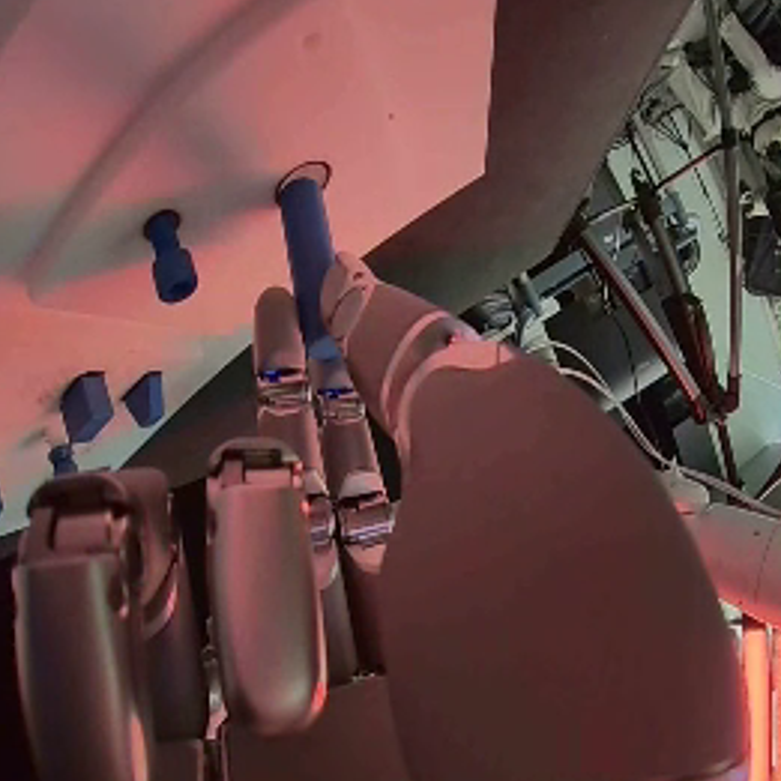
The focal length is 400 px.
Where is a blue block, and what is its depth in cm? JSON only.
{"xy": [85, 405], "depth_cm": 13.0}
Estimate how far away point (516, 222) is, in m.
0.354
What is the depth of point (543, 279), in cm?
124.6
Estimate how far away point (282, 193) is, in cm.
12.5
